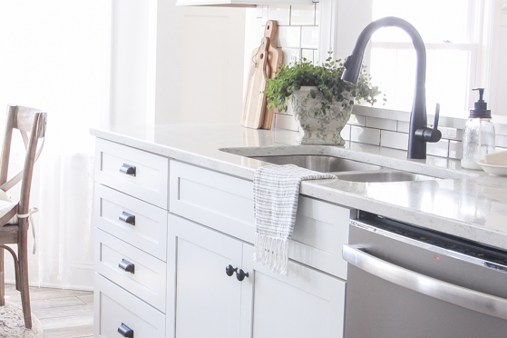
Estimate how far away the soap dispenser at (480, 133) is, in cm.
226.8
